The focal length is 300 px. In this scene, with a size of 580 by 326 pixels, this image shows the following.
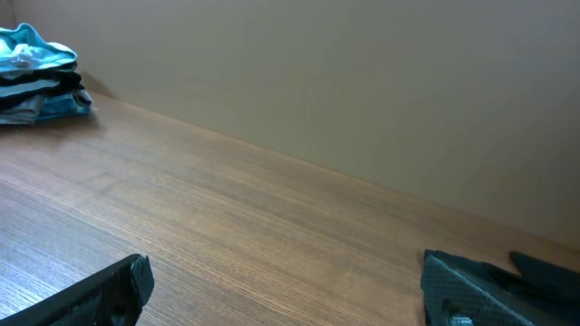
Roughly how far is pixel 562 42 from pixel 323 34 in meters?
0.36

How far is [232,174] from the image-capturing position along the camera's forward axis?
20.99 inches

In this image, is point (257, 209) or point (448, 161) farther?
point (448, 161)

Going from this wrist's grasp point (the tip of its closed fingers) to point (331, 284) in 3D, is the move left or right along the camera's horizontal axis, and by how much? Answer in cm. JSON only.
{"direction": "right", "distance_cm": 5.2}

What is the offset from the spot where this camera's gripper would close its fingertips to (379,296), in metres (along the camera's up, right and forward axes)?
(-0.122, 0.107, 0.246)

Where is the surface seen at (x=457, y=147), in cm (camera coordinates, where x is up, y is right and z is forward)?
(2.7, 31.2, 53.7)

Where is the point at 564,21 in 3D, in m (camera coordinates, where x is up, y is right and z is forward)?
(0.205, 0.402, 0.425)

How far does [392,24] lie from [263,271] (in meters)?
0.44

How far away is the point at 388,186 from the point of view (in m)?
0.61

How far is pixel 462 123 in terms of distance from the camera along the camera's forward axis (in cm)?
52.0

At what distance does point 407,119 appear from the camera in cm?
54.8

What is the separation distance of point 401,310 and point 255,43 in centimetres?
52.0

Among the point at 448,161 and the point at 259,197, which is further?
the point at 448,161

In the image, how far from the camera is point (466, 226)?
52.6 centimetres

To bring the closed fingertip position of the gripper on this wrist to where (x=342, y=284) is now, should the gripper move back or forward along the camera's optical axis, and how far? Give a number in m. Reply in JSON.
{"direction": "forward", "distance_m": 0.250}

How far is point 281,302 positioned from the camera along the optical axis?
30.6 cm

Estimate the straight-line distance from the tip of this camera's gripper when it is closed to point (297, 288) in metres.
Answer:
0.26

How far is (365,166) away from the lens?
60.9 cm

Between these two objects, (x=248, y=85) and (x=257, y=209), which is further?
(x=248, y=85)

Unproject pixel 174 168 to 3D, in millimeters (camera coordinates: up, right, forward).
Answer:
(-12, -195, 509)

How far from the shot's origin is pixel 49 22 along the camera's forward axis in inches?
29.49

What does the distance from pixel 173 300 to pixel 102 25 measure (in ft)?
2.31

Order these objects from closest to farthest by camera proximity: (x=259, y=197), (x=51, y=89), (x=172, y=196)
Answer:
(x=172, y=196) < (x=259, y=197) < (x=51, y=89)

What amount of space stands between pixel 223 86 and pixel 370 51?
31.7cm

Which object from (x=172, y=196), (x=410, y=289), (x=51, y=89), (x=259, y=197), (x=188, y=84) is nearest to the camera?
(x=410, y=289)

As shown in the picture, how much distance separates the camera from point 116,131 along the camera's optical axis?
0.59 metres

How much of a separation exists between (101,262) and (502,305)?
35.0cm
